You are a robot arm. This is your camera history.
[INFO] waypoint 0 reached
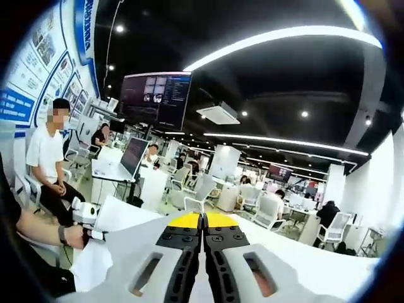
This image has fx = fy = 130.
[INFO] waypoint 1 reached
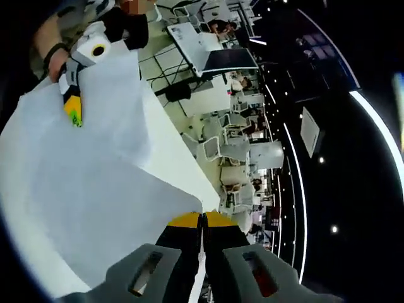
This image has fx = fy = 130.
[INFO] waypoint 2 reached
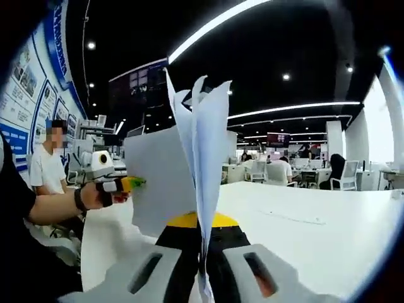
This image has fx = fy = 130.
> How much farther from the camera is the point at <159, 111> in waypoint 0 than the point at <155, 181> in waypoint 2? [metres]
0.51 m
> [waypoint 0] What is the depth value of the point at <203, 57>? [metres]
1.58 m
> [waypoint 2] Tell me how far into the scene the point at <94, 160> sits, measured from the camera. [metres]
0.24 m
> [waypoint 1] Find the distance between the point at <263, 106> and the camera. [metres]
4.61 m
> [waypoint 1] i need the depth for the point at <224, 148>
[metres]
2.09 m
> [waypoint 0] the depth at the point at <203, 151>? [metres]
5.34 m
